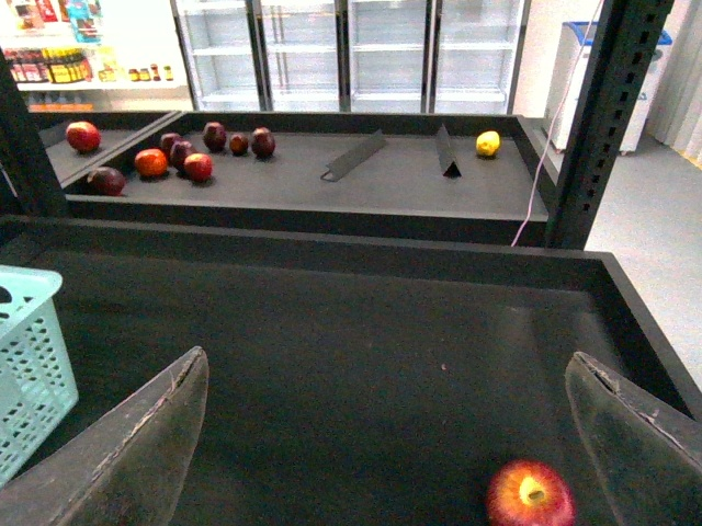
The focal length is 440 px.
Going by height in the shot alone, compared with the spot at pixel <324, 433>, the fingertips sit higher.
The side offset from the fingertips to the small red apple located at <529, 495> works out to 6.3 inches right.
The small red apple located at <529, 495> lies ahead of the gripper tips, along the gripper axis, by 6.8 inches.
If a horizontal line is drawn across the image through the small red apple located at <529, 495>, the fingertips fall above it.
